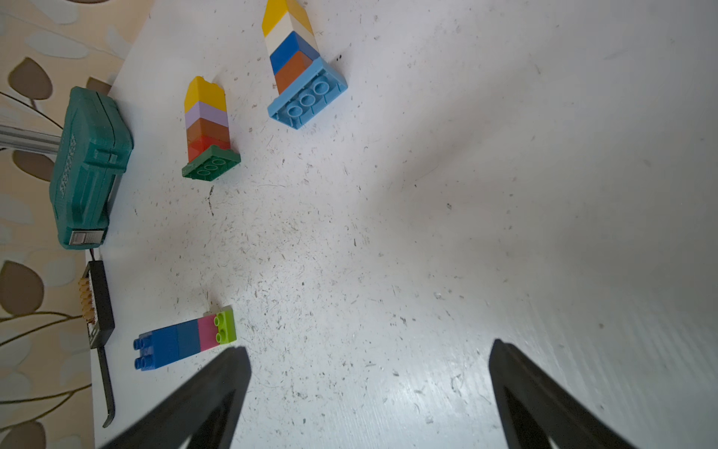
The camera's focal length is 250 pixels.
right shift needed to reach the dark-green-based tower seen at (208, 128)? Answer: no
Determine the vertical component, in the gripper camera image, of the dark-green-based tower seen at (208, 128)'s offset from the gripper's pointing line. Measure in mm. Answer: 48 millimeters up
Along the approach axis only, how far from the fingertips to the dark-green-based tower seen at (208, 128)? Measure in mm. Answer: ~226 millimeters
